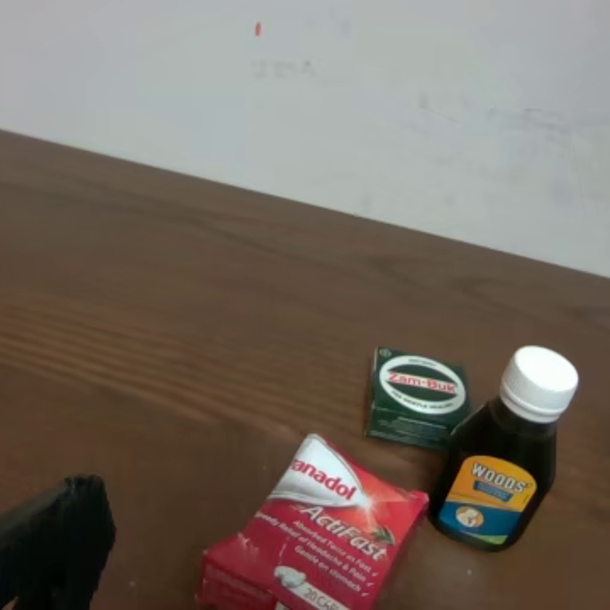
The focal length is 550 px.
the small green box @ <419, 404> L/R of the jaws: right
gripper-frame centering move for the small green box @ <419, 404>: right: 3.7 centimeters and down: 12.8 centimeters
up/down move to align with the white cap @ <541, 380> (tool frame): down: 5.8 centimeters
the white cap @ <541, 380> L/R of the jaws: right
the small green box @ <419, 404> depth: 33.4 centimeters
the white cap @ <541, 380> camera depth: 23.2 centimeters
